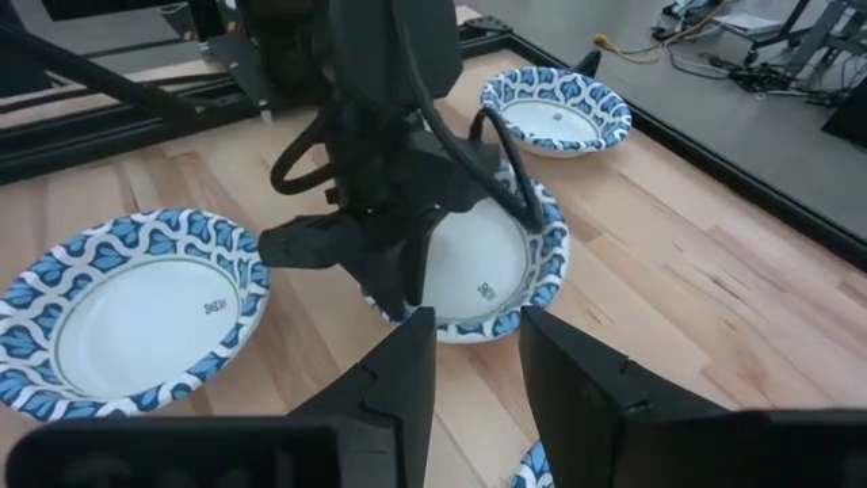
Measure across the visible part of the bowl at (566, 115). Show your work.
Real size ≈ 17.6 cm
Edges: (484, 105), (630, 120)
Apparent size = √((630 − 484)² + (120 − 105)²) = 147 px
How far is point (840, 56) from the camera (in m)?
2.583
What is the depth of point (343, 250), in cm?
24.1
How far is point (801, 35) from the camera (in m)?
2.725
